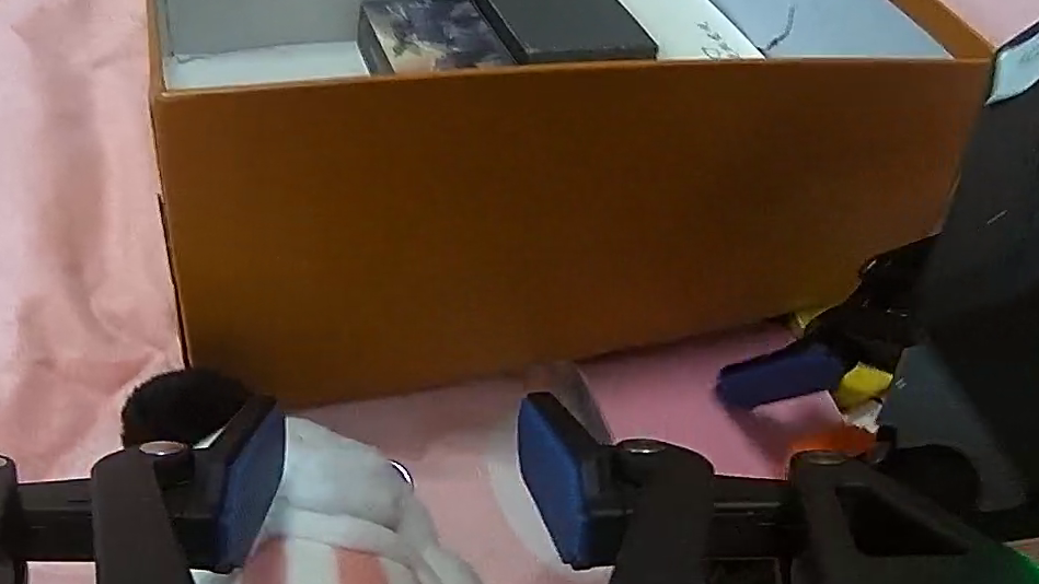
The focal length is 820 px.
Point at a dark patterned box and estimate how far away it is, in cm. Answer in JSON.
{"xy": [416, 34], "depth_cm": 35.1}
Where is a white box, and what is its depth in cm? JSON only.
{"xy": [688, 18], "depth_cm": 38.3}
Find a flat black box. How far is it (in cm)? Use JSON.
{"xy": [561, 18], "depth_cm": 36.1}
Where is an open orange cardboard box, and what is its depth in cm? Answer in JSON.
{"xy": [544, 210], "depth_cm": 21.2}
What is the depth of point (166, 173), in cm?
17.4
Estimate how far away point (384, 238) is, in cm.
20.4
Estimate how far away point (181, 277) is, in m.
0.20
